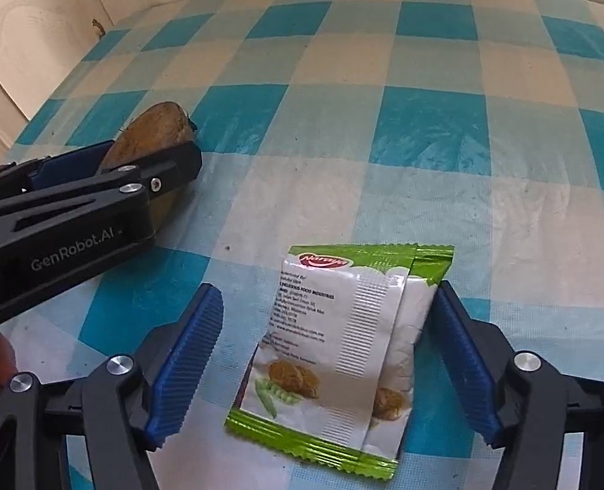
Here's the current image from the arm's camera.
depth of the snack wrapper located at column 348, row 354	4 inches
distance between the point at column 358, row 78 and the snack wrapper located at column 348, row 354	6 inches
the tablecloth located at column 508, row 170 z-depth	6 inches
